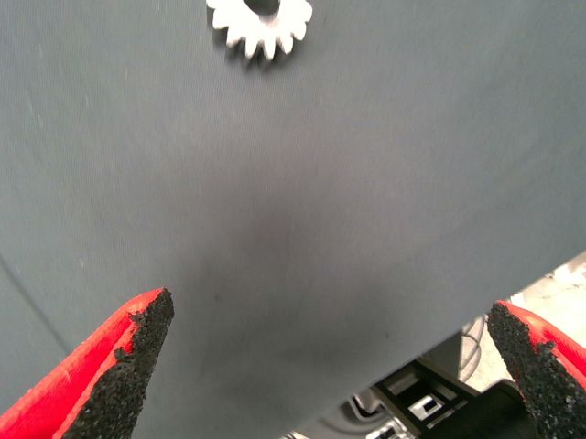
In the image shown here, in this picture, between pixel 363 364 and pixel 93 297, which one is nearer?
pixel 93 297

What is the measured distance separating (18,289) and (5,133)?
0.065 m

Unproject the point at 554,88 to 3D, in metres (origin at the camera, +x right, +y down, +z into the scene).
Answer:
(0.148, -0.078, 0.204)

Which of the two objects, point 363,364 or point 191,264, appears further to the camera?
point 363,364

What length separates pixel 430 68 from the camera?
183 mm

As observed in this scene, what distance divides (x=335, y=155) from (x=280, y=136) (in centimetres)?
2.9

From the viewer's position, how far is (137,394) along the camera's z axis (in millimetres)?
78

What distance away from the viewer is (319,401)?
192 millimetres

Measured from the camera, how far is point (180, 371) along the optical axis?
0.172 metres

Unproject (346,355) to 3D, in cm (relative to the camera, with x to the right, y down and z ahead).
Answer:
(2.6, 7.2, 19.3)

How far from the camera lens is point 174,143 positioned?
158 millimetres

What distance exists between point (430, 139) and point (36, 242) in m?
0.193

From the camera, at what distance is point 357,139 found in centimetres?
17.9

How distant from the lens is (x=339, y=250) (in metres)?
0.184

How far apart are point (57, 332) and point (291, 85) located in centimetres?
15.4

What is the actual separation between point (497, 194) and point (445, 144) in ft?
0.150

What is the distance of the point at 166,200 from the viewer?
16.0 cm

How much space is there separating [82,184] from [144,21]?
2.90 inches

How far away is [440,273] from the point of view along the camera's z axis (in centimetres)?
20.1

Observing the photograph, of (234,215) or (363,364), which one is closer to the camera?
(234,215)

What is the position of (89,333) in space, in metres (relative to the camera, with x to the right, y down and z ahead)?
(-0.095, 0.050, 0.159)
